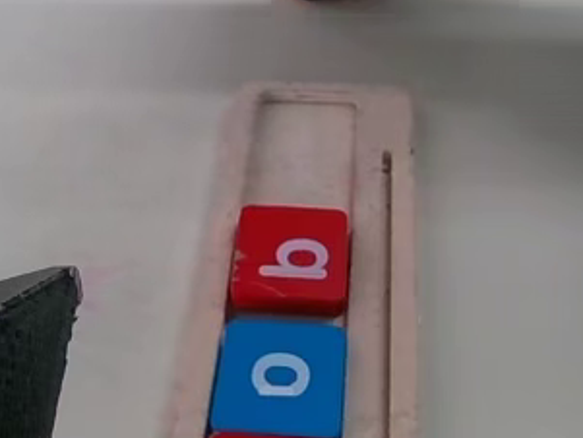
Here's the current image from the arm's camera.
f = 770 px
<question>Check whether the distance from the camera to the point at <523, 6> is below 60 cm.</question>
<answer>yep</answer>
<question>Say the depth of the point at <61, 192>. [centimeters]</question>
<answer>around 23.2 cm</answer>
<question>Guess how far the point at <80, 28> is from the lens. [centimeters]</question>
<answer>around 28.5 cm</answer>
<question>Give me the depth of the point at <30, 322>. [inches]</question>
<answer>around 3.3 in</answer>
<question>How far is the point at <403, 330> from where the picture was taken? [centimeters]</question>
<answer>around 19.7 cm</answer>
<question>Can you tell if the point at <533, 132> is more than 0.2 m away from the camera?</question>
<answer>yep</answer>
